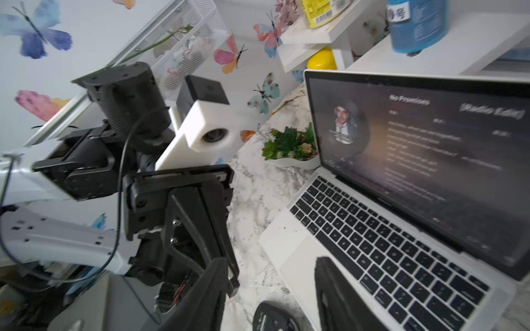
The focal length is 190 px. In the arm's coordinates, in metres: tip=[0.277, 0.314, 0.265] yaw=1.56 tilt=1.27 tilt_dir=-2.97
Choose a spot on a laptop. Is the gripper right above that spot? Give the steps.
Laptop: pixel (411, 206)
Going straight down, the gripper lands at: (365, 323)
Error right in the image ≈ 0.110 m
Error up in the image ≈ 0.120 m
Image right, in the arm's axes = (cos(yaw), sin(yaw)) = (cos(1.56), sin(1.56)) = (0.011, 1.000)
Image up, in the arm's axes = (-sin(yaw), cos(yaw)) = (-1.000, 0.011)
Move = error right · image right + error up · image up = 0.110 · (0.011, 1.000) + 0.120 · (-1.000, 0.011) = (-0.119, 0.111) m
Goal = tip + move = (0.277, 0.314) + (-0.119, 0.111) = (0.158, 0.425) m
Distance to move = √((-0.119)² + 0.111²) = 0.163 m
Lined up (within 0.02 m)? 0.163 ≥ 0.02, so no
